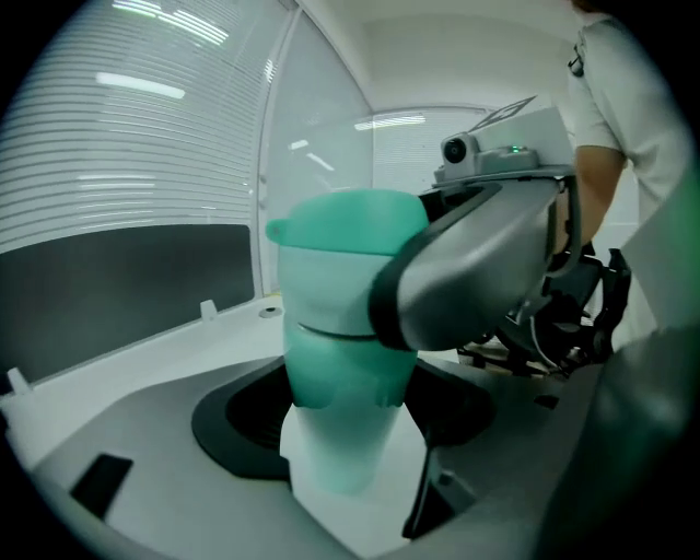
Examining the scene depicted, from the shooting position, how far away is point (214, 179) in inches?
13.55

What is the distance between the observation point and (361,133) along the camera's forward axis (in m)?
1.138

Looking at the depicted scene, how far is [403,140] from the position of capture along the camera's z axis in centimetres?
128.8

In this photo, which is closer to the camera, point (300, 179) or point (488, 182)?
point (488, 182)

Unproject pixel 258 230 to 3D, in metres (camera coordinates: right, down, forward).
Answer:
(-0.306, -0.160, 0.505)

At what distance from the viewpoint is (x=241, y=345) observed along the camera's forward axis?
0.965ft

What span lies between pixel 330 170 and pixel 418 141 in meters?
1.090

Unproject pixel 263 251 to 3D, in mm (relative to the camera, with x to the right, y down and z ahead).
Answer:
(-301, -92, 532)

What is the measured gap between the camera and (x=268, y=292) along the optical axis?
57.6 centimetres

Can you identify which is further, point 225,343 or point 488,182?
point 225,343

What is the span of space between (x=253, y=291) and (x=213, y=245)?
193mm

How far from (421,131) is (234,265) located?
1.870 m

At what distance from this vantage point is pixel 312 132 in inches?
25.55

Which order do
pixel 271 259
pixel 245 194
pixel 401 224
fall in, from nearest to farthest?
pixel 401 224 < pixel 245 194 < pixel 271 259

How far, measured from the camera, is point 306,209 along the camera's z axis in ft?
0.147

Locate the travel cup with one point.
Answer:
(338, 465)

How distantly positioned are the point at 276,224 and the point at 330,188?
0.965 meters

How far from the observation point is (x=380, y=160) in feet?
4.682
